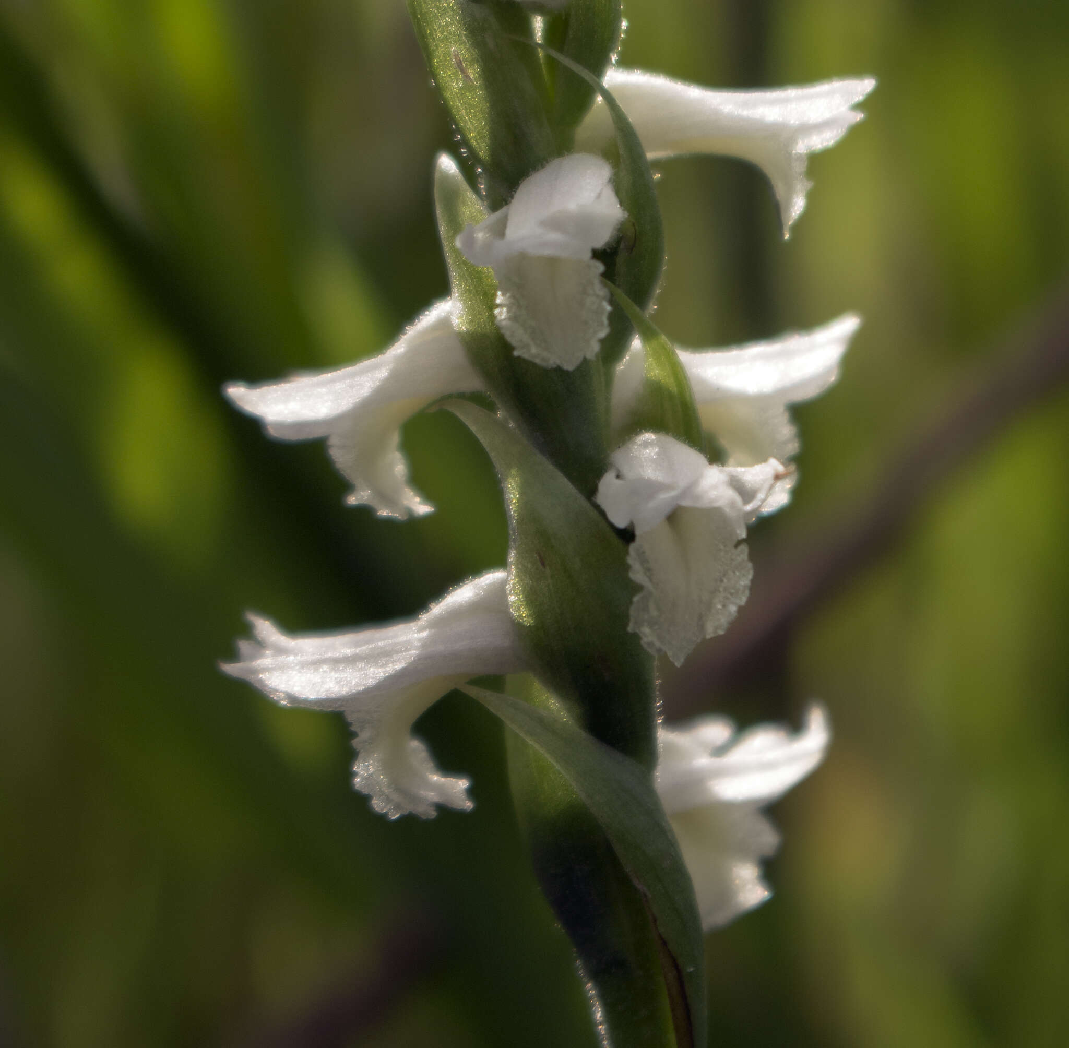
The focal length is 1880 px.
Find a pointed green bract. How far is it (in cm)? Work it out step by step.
Location: (571, 593)
Opposite edges: (468, 403), (644, 766)
Size in the image = sqrt((644 - 468)^2 + (766 - 403)^2) = 403 px
True size ≈ 1.2 cm
Depth = focal length * true size / size in the image = 1880 * 1.2 / 403 = 5.6 cm
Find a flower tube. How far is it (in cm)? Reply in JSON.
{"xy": [389, 685], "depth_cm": 6.0}
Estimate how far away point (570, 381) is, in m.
0.06
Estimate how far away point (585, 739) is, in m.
0.06
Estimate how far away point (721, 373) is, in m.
0.06
